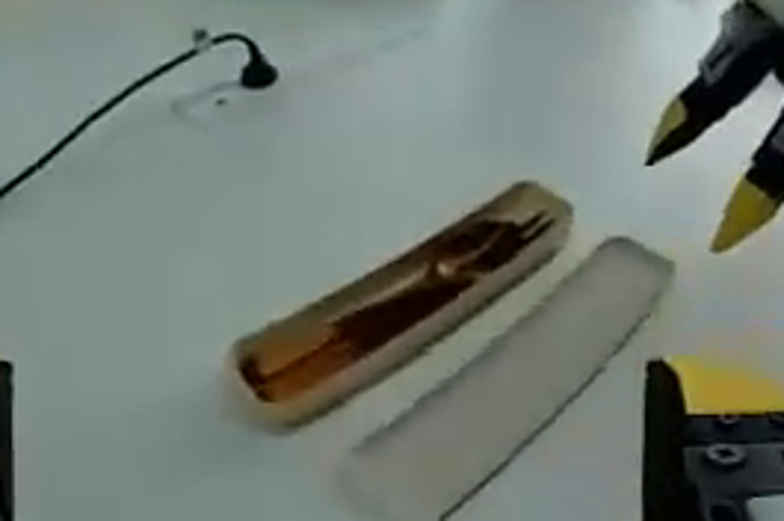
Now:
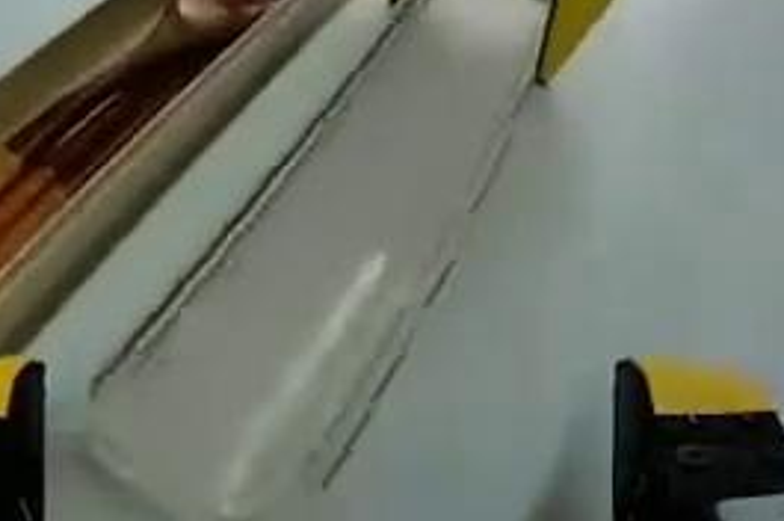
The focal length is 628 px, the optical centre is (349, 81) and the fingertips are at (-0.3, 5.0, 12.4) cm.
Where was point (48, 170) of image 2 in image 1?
[352, 340]
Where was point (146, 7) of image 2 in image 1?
[419, 262]
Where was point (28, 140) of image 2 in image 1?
[343, 324]
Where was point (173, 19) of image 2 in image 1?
[432, 272]
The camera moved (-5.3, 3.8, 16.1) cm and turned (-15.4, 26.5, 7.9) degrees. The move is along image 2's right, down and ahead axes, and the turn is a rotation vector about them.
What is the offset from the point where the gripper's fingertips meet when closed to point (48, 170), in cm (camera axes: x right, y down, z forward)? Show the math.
Match in image 1: (352, 340)
Lens distortion: too large to triangulate
Estimated depth ≈ 15.6 cm
Right of the camera ≈ -8.2 cm
Down from the camera ≈ 2.4 cm
From the fingertips = (right, down, depth) - fingertips = (-8.2, 2.4, 15.6) - (-0.3, 5.0, 12.4) = (-7.9, -2.6, 3.2) cm
Between the fingers? no
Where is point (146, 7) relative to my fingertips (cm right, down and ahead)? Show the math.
Match in image 1: (419, 262)
Lens distortion: too large to triangulate
Estimated depth ≈ 20.2 cm
Right of the camera ≈ -6.8 cm
Down from the camera ≈ -2.5 cm
From the fingertips = (right, down, depth) - fingertips = (-6.8, -2.5, 20.2) - (-0.3, 5.0, 12.4) = (-6.5, -7.5, 7.8) cm
Between the fingers? no
